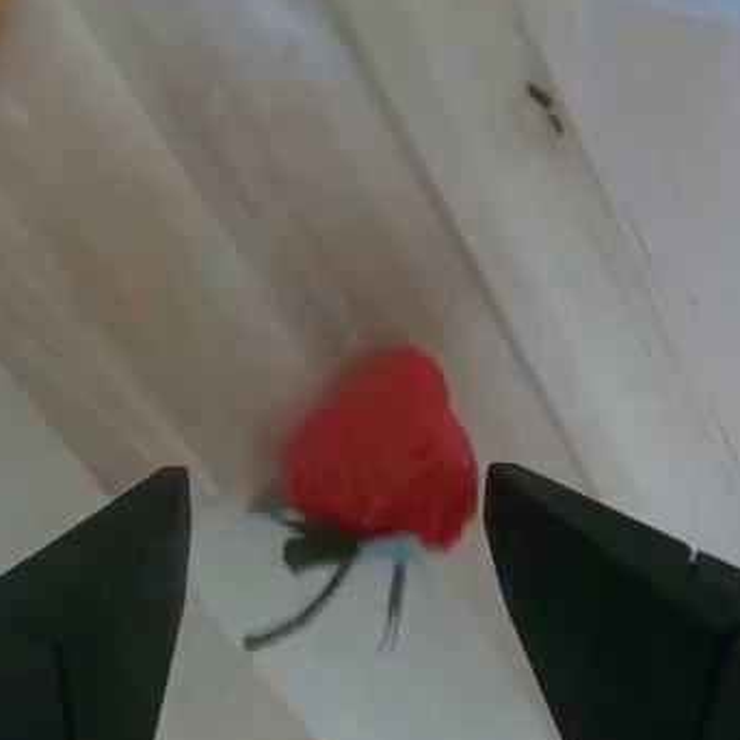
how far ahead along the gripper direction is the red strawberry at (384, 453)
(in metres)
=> That'd be 0.015 m.
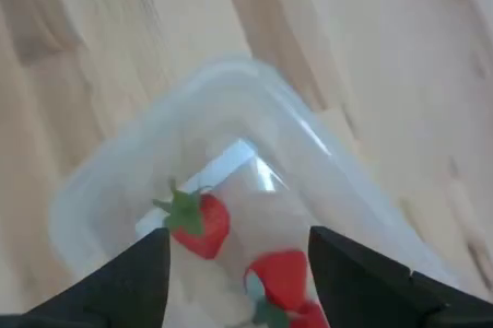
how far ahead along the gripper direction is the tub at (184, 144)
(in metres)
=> That'd be 0.107 m.
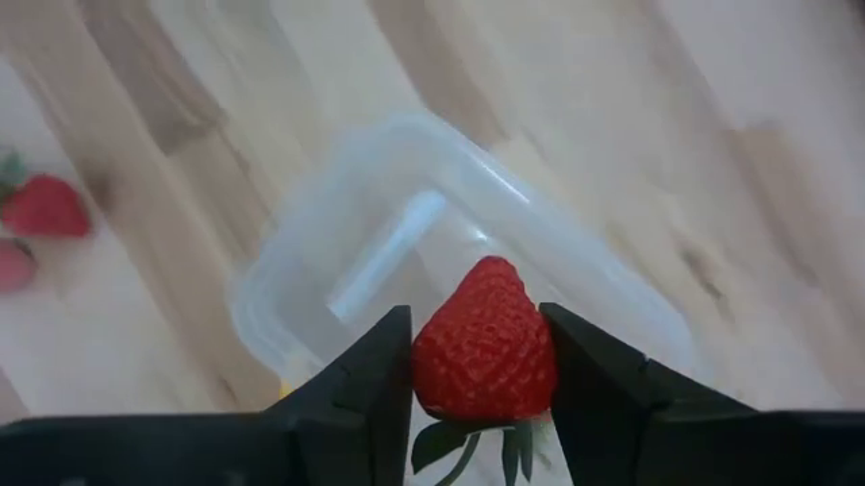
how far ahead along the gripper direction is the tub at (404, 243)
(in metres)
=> That'd be 0.120 m.
